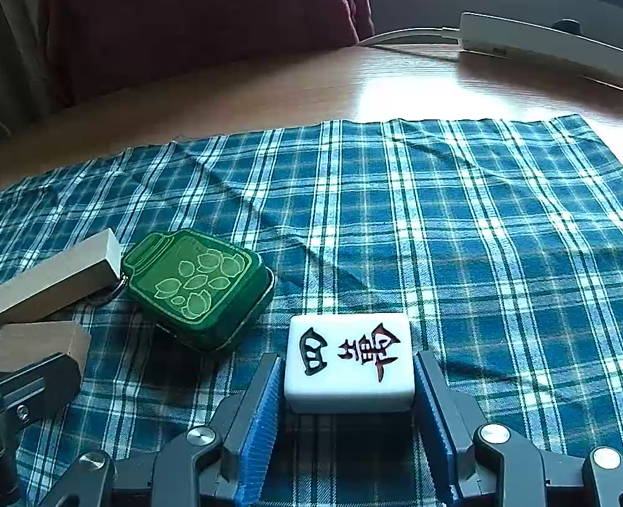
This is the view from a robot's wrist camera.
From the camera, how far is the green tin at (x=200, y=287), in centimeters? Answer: Roughly 13.5 cm.
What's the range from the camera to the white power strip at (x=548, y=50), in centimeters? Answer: Roughly 26.3 cm.
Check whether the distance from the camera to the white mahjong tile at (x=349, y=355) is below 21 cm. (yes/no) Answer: Yes.
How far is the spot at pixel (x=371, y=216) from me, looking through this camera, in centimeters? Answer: Roughly 17.7 cm.
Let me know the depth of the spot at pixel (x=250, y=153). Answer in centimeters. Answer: Roughly 22.8 cm.
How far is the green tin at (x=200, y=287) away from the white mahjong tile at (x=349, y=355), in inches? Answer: Roughly 2.4 in.
